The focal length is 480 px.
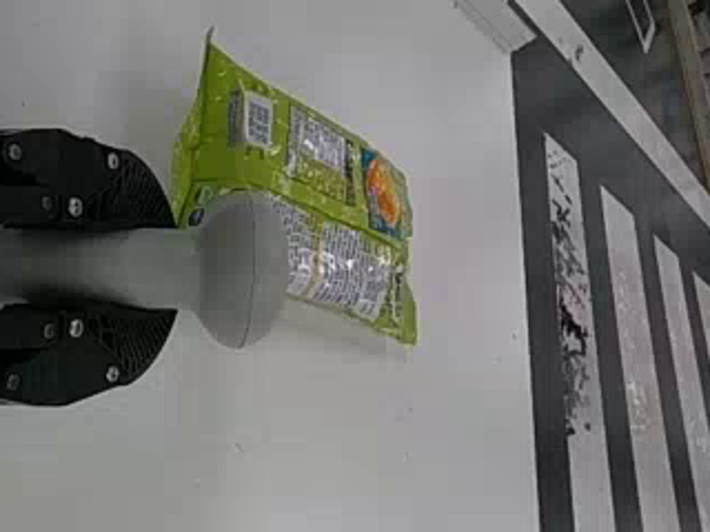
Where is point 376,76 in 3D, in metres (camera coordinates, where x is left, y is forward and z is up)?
(-0.021, 0.508, 0.200)

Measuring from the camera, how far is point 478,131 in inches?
24.88

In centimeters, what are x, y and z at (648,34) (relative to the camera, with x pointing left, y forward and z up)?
(-323.4, 549.8, 256.5)

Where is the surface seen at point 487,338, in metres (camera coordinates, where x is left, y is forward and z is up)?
(-0.143, 0.537, -0.079)

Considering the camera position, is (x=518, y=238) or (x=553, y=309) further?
(x=553, y=309)

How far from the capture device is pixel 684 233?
14.800ft

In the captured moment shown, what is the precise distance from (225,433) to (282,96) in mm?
228

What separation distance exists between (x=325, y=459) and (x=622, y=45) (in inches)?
208.81

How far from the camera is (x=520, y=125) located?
8.460 feet

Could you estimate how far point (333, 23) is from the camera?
1.572ft

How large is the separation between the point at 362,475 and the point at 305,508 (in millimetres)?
59

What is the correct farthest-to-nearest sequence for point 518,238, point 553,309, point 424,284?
point 553,309, point 518,238, point 424,284

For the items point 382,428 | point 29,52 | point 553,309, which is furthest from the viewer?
point 553,309

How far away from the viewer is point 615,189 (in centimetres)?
344.0

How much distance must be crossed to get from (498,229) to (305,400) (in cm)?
36.5

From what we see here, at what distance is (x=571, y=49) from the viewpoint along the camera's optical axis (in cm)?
348.5

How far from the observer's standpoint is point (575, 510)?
2091mm

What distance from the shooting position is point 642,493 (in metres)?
2.603

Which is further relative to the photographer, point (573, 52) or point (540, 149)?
point (573, 52)

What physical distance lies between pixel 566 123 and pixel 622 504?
215.2 cm

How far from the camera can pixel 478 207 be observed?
588 mm

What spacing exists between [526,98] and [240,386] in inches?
110.33

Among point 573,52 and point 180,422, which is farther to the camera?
point 573,52
